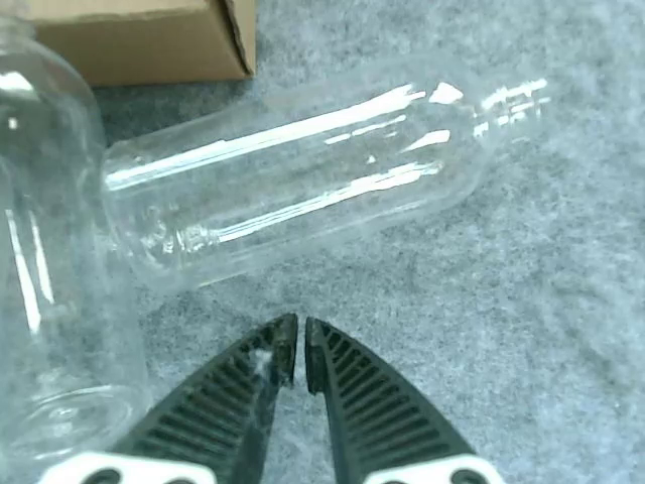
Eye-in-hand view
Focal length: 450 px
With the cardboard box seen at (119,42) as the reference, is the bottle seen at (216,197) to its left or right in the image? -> right
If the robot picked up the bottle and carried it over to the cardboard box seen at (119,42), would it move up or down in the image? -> up
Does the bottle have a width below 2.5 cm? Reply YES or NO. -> NO
